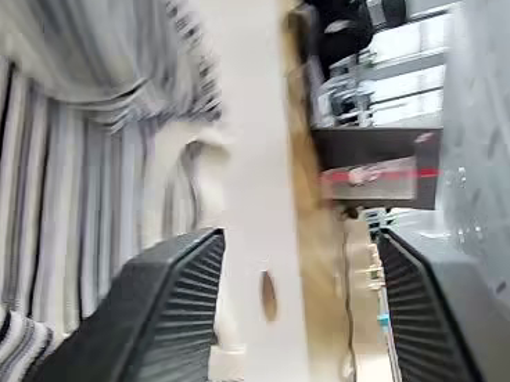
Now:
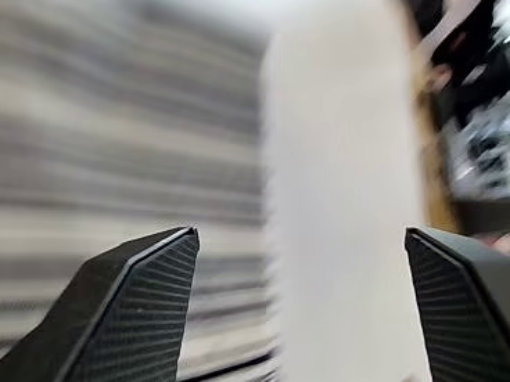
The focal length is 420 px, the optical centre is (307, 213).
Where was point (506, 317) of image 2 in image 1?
on the gripper
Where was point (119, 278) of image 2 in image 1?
on the gripper
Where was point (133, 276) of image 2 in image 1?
on the gripper
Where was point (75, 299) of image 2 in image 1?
on the gripper
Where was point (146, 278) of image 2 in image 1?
on the gripper
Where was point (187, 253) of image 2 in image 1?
on the gripper
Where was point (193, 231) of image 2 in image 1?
on the gripper
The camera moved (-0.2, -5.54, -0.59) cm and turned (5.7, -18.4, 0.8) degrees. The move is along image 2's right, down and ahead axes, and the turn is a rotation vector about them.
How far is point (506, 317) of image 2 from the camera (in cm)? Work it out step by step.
In image 1: it moves with the camera, so can't triangulate
Estimated depth ~ 6.0 cm
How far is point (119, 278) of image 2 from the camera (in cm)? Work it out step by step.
In image 1: it moves with the camera, so can't triangulate
Estimated depth ~ 6.8 cm
